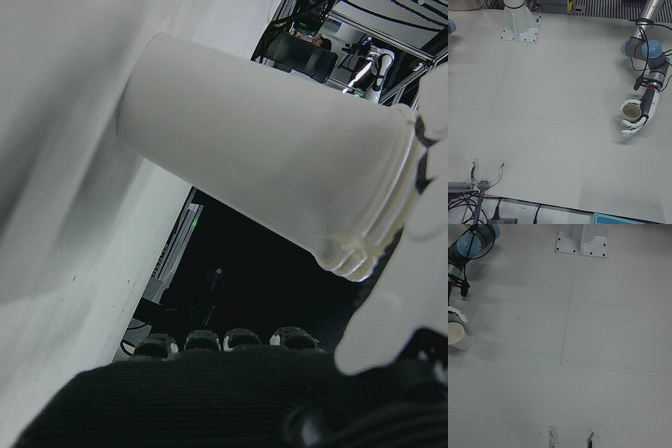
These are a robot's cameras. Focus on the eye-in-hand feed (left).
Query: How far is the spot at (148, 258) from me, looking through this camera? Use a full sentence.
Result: Measured from the camera, the spot at (148, 258) is 464 mm away.
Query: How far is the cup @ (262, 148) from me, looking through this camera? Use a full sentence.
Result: Measured from the camera, the cup @ (262, 148) is 165 mm away.
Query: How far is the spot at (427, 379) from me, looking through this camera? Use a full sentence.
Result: Measured from the camera, the spot at (427, 379) is 69 mm away.
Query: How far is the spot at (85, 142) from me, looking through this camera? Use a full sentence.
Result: Measured from the camera, the spot at (85, 142) is 154 mm away.
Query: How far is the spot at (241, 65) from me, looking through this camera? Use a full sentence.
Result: Measured from the camera, the spot at (241, 65) is 175 mm away.
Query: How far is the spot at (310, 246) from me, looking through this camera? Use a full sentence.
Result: Measured from the camera, the spot at (310, 246) is 180 mm away.
